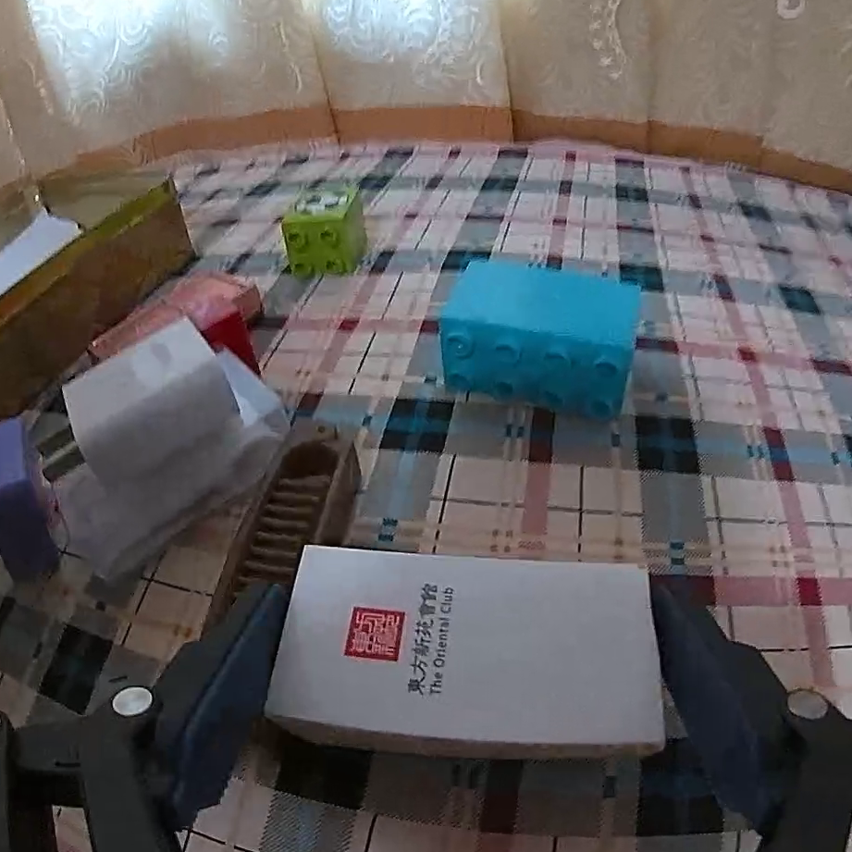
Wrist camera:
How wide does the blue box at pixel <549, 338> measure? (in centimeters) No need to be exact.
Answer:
6
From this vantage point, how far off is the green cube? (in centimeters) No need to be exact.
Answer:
24
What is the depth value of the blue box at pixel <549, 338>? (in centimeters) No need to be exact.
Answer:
17
